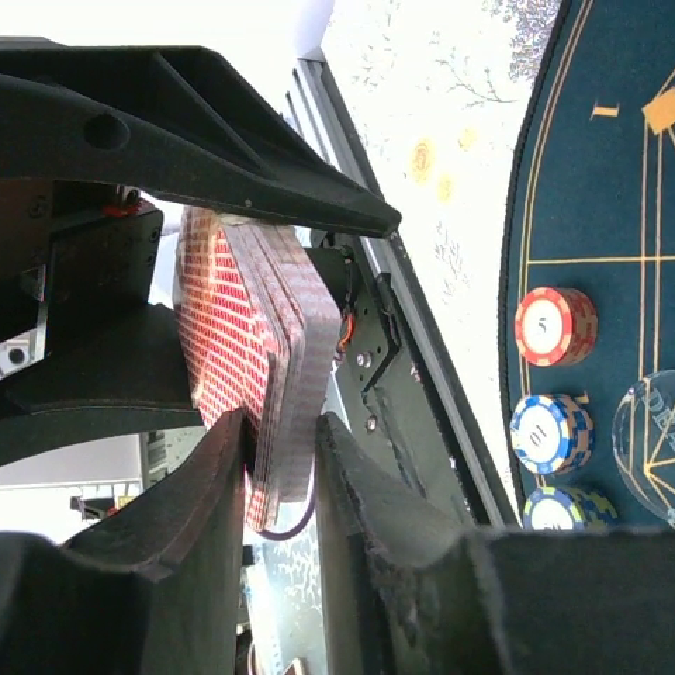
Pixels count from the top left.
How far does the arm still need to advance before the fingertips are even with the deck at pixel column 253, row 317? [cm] About 0.6 centimeters.
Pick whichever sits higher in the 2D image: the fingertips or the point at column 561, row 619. The fingertips.
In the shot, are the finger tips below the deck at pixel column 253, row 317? Yes.
